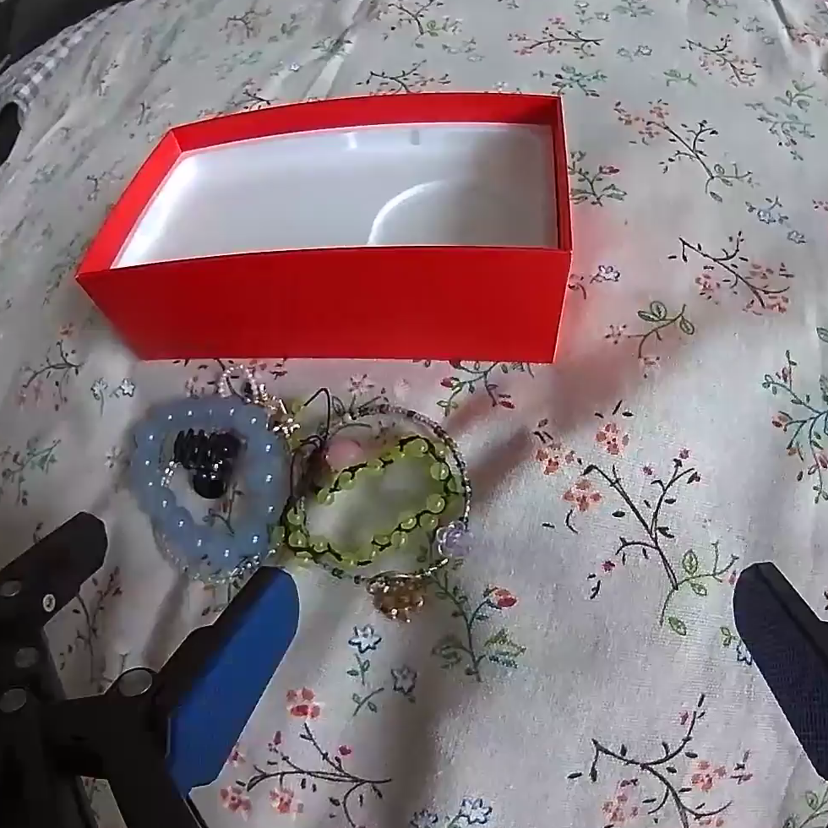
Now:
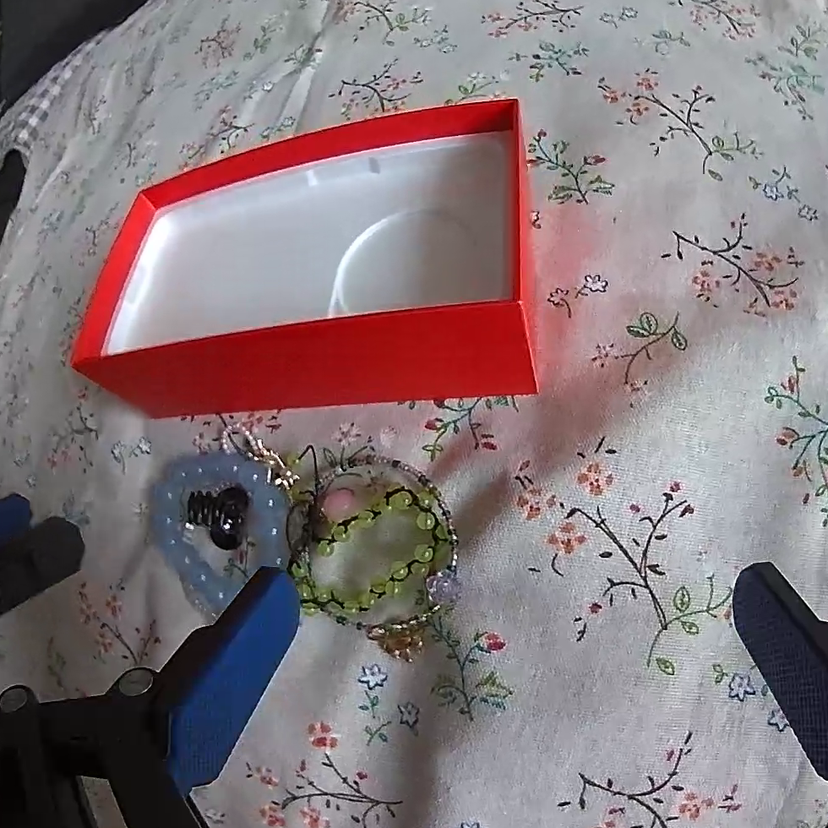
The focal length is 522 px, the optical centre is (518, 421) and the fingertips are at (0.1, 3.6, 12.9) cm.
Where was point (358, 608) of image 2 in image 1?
[356, 561]
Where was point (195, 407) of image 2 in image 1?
[193, 349]
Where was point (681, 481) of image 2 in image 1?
[689, 449]
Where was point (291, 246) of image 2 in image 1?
[325, 197]
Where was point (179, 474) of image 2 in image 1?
[165, 416]
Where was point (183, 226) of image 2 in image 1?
[210, 169]
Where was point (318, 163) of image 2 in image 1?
[359, 128]
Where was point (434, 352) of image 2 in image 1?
[471, 301]
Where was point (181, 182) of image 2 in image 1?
[214, 127]
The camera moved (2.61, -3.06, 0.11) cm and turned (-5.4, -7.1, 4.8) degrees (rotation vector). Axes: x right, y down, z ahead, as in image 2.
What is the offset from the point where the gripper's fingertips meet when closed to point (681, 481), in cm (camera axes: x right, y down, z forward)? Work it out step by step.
Same point in image 1: (689, 449)
Lens distortion: small
With the camera's turn undone = (689, 449) rotated by (5.4, 7.1, -4.8) degrees = (764, 382)
Parallax in y = 382 - 481 = -99 px
Pixels from centre = 382 - 421 = -39 px
Depth = (focal length · move down - pixels from centre · move ahead) / parallax = (522 · (-3.06) - (-39) · 0.11) / (-99) = (-1597.32 - (-4.29)) / (-99) = -1593.03 / (-99) = 16.1 cm
Right of the camera ≈ 5.3 cm
Down from the camera ≈ 1.9 cm
From the fingertips = (right, down, depth) - fingertips = (5.3, 1.9, 16.1) - (0.1, 3.6, 12.9) = (5.2, -1.7, 3.2) cm
If I closed now, would that point be between the fingertips? no
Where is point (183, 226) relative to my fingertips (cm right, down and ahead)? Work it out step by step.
Same point in image 1: (210, 169)
Lens distortion: too large to triangulate
Estimated depth ≈ 18.4 cm
Right of the camera ≈ -14.8 cm
Down from the camera ≈ -8.6 cm
From the fingertips = (right, down, depth) - fingertips = (-14.8, -8.6, 18.4) - (0.1, 3.6, 12.9) = (-14.9, -12.2, 5.5) cm
If I closed now, would that point be between the fingertips? no
